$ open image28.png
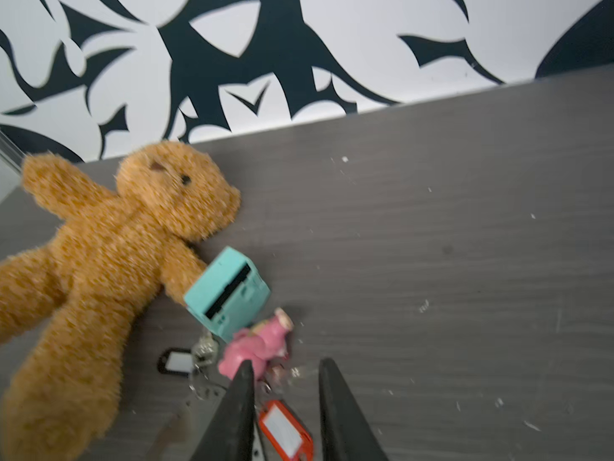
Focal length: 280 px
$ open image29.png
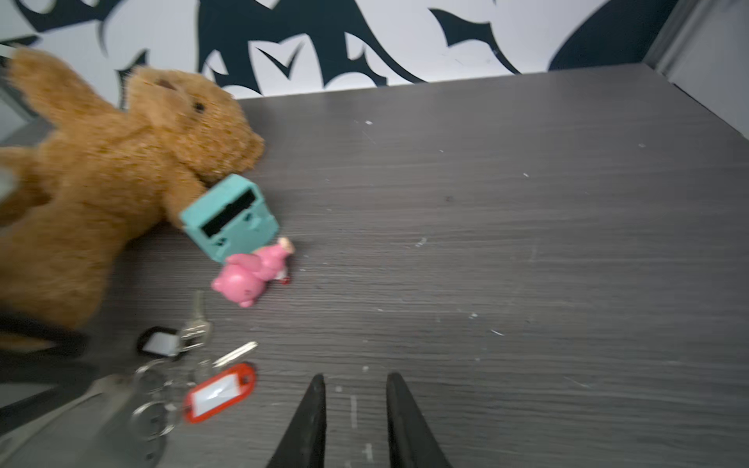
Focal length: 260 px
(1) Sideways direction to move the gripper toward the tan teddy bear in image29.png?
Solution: left
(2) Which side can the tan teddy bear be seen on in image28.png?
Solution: left
